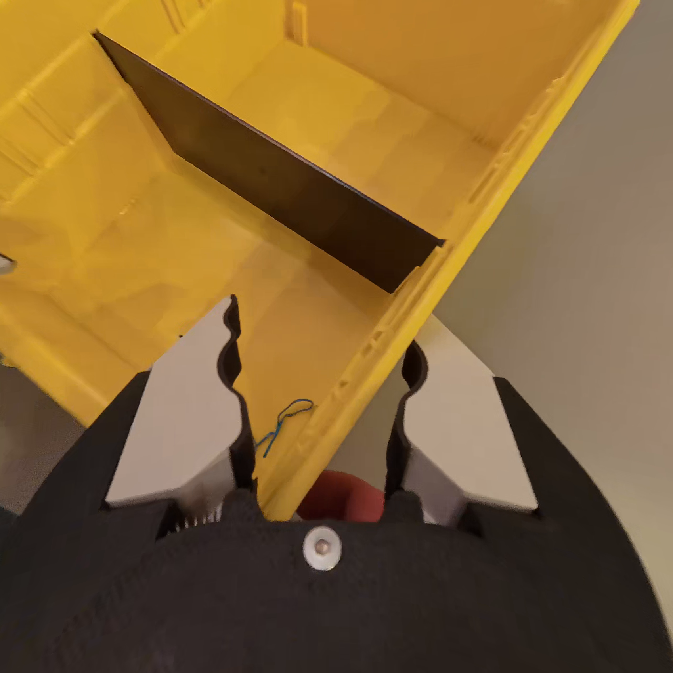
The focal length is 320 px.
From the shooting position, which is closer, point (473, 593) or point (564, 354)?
point (473, 593)

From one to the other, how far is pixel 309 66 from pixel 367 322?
0.20 meters

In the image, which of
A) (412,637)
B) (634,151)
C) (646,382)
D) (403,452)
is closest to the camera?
(412,637)

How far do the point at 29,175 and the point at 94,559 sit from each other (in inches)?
7.92

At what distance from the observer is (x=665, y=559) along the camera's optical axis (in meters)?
0.18

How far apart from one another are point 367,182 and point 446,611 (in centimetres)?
22.8

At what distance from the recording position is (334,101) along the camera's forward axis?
232 millimetres

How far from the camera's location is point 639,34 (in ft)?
0.81

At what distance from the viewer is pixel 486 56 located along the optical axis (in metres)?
0.18

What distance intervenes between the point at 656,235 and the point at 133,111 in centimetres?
33.4

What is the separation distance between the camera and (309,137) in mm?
226

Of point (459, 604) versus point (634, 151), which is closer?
point (459, 604)

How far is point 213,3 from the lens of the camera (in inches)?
7.21

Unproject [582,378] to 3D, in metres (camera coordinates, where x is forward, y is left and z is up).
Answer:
(0.196, -0.143, -0.024)

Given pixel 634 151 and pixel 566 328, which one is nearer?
pixel 566 328

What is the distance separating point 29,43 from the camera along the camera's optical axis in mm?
131

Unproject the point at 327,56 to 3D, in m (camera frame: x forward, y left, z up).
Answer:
(0.237, 0.008, 0.213)

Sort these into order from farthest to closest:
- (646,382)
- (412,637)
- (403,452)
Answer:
(646,382), (403,452), (412,637)

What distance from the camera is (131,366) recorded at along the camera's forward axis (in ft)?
0.62

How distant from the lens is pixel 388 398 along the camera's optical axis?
0.630 feet

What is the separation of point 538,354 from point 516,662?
187 mm

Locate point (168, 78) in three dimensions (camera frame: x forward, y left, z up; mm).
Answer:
(142, 79, 121)

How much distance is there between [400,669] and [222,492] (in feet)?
0.14
